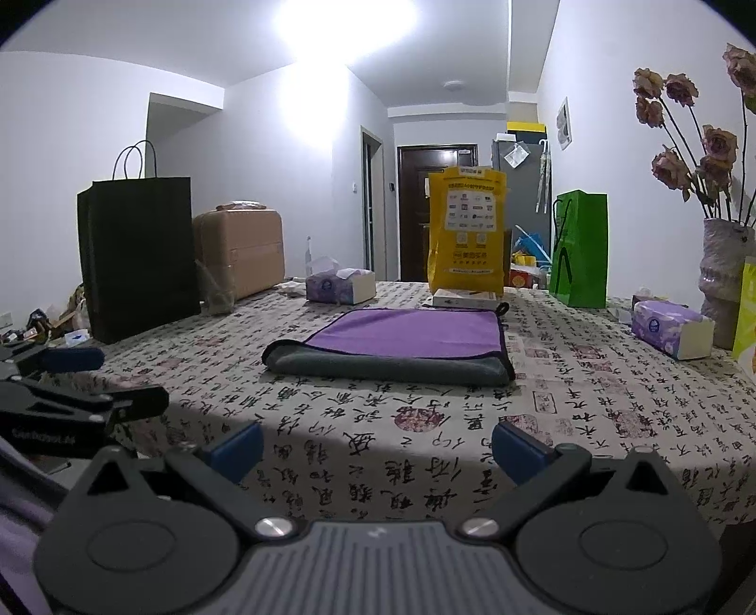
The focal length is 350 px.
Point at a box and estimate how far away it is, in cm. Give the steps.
Location: (347, 287)
Opposite edges: (305, 286), (375, 286)
Size in the image = 375 − 305 = 70 px
Physical size ≈ 16.2 cm
Distance = focal length × physical size ÷ size in the image = 350 × 16.2 ÷ 70 = 81.0 cm
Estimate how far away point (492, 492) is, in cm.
24.5
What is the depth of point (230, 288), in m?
0.735
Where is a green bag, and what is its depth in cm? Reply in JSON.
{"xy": [581, 218], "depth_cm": 65.3}
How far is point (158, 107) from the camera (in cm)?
248.4
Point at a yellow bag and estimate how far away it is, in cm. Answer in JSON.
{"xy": [466, 255], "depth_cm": 77.7}
